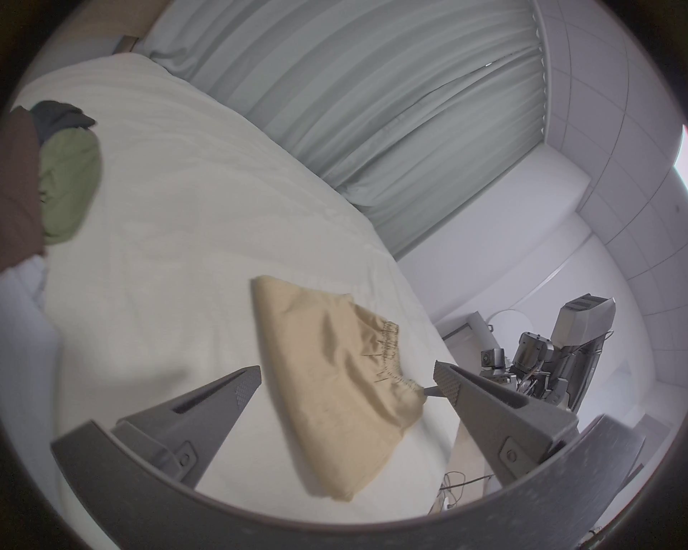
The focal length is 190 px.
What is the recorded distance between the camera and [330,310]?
26.6cm

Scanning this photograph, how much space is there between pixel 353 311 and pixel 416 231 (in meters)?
1.87

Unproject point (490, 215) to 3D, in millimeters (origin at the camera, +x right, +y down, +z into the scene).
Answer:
(1641, -678, 1697)

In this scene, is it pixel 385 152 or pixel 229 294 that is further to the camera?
pixel 385 152

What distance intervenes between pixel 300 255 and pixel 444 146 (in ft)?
5.10

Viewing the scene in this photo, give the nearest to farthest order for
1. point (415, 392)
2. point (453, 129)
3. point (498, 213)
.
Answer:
point (415, 392) → point (453, 129) → point (498, 213)

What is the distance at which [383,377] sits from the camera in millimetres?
266

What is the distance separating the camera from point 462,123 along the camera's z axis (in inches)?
40.32

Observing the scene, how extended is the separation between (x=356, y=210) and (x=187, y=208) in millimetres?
1301

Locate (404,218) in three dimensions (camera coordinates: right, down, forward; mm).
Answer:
(599, -554, 1736)

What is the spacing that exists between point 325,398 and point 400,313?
1.650 ft

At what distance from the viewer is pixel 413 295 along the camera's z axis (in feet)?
3.55

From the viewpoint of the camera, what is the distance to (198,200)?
0.717 feet

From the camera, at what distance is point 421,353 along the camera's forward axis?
539mm

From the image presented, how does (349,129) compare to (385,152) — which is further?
(385,152)

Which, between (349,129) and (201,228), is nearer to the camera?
(201,228)

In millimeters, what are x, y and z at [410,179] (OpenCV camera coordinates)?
(554, -788, 1384)

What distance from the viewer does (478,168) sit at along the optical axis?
1439 millimetres

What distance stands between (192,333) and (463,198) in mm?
2306

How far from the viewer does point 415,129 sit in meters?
1.03

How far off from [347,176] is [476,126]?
1.21 metres

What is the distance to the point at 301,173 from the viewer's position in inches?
32.63

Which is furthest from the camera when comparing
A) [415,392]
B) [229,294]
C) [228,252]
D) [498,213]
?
[498,213]
